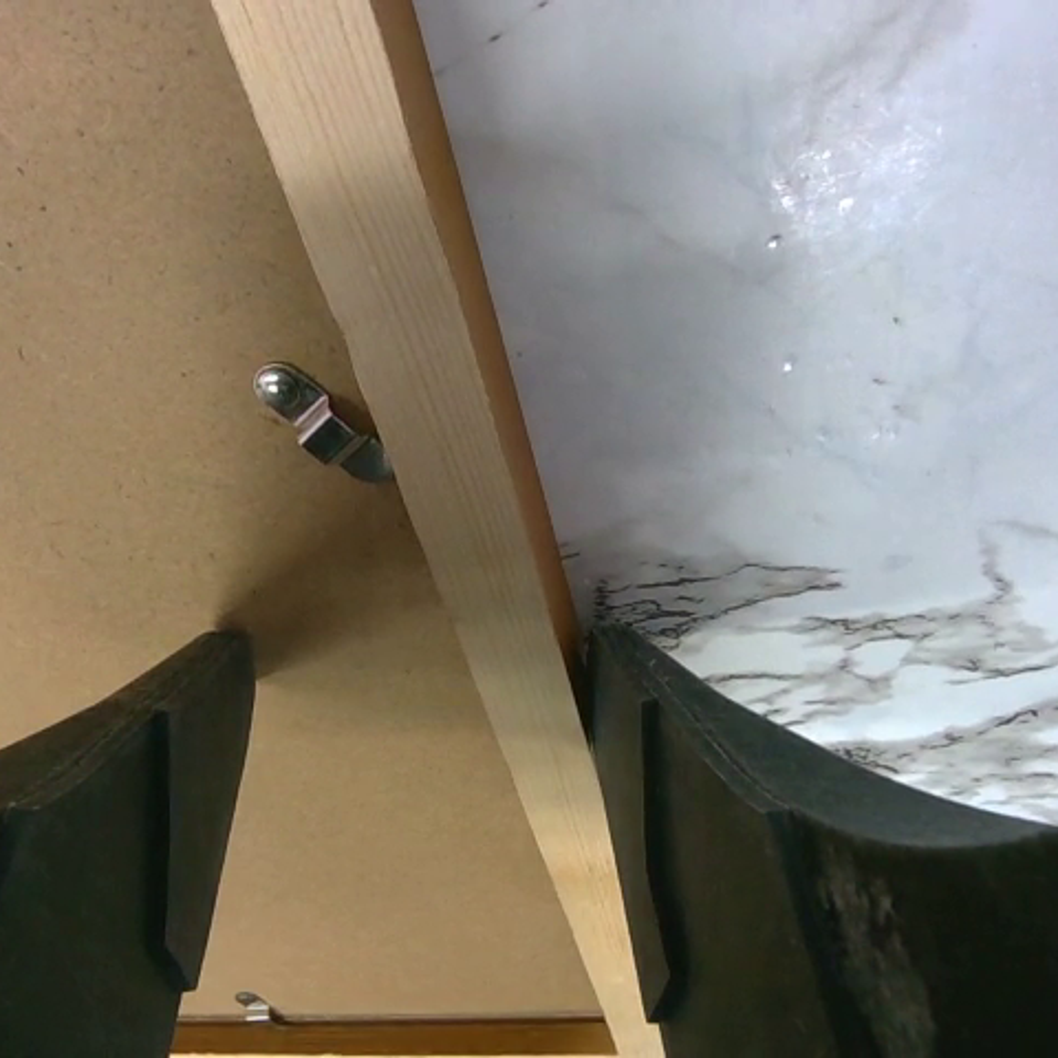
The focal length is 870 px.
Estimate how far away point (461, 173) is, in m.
0.11
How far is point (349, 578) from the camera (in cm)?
14.5
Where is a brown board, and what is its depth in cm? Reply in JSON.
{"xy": [23, 258], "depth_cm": 11.5}
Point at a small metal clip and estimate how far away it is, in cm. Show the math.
Pixel: (287, 391)
Edge pixels: (260, 369), (381, 482)
Size in the image = sqrt((381 - 260)^2 + (482 - 369)^2) = 166 px
Physical size: about 2.4 cm
Distance = focal length * physical size / size in the image = 870 * 2.4 / 166 = 12.6 cm
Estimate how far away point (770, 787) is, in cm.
7.8
